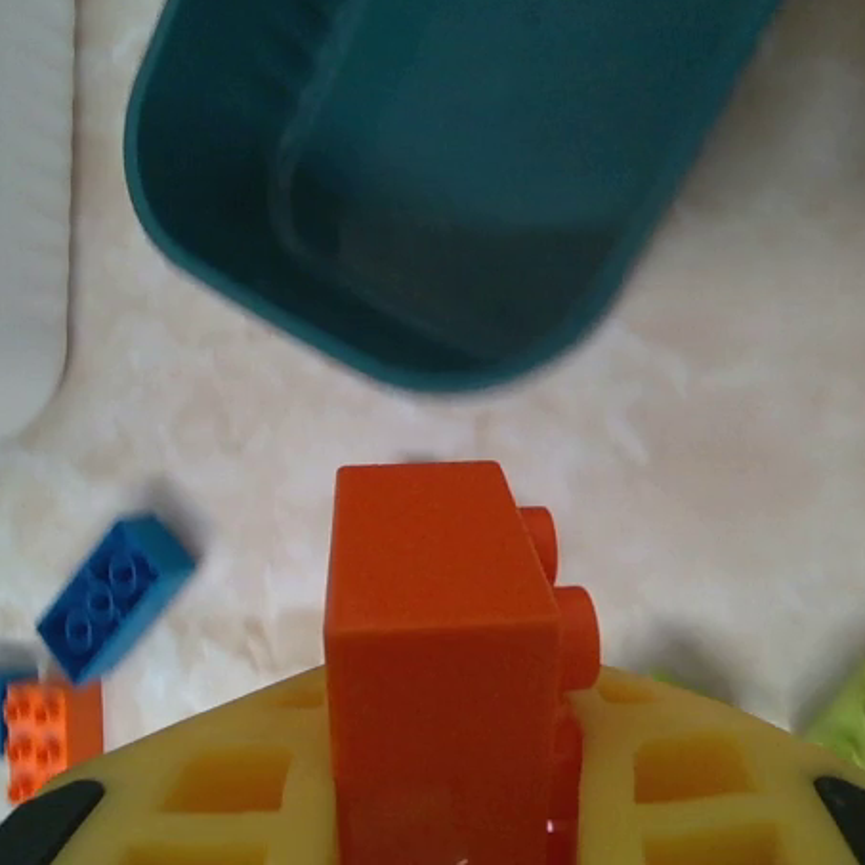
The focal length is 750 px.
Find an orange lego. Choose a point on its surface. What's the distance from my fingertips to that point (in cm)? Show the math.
Where the fingertips would meet: at (444, 698), depth ≈ 9.3 cm
Orange lego: at (54, 720), depth ≈ 29.5 cm
Forward = object depth - fingertip depth = 29.5 - 9.3 = 20.2 cm
Right of the fingertips ≈ -15.3 cm
Down from the fingertips ≈ 8.6 cm
Total distance = sqrt(forward^2 + right^2 + down^2) = sqrt(20.2^2 + (-15.3)^2 + 8.6^2) = 26.8 cm
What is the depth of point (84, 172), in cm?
32.0
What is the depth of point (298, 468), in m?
0.28
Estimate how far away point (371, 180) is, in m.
0.27
